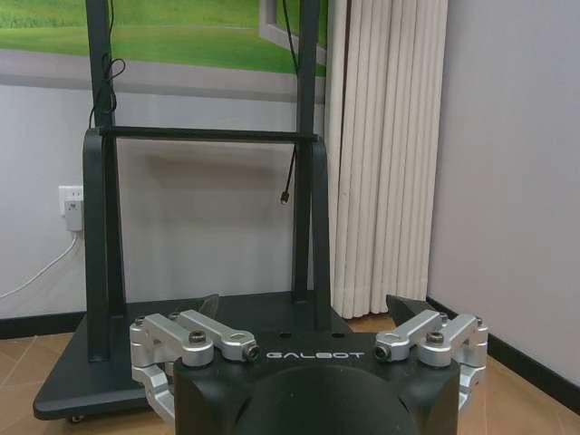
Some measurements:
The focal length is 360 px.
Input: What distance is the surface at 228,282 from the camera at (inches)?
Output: 45.3
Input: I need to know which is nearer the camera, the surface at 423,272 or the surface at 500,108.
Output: surface at 500,108
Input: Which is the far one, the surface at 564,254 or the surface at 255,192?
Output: surface at 255,192
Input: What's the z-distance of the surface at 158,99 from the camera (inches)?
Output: 38.7
